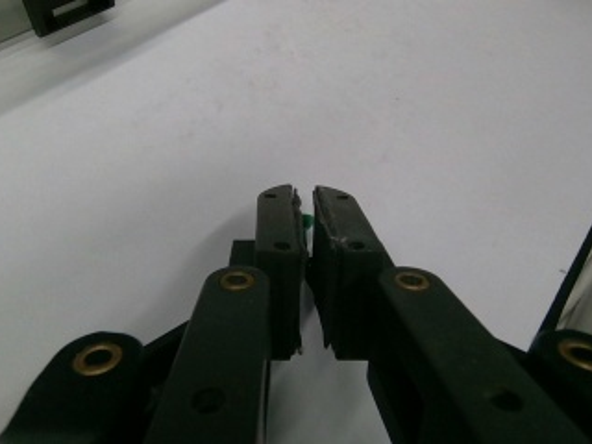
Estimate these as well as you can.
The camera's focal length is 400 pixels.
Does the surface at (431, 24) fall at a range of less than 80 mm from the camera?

no

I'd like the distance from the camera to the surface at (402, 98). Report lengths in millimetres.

approx. 151 mm

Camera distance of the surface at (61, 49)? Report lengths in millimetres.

approx. 124 mm

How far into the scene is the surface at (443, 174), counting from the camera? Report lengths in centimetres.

approx. 13.9 cm

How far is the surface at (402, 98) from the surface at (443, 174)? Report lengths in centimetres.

approx. 3.4 cm

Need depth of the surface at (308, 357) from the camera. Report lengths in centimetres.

approx. 10.1 cm

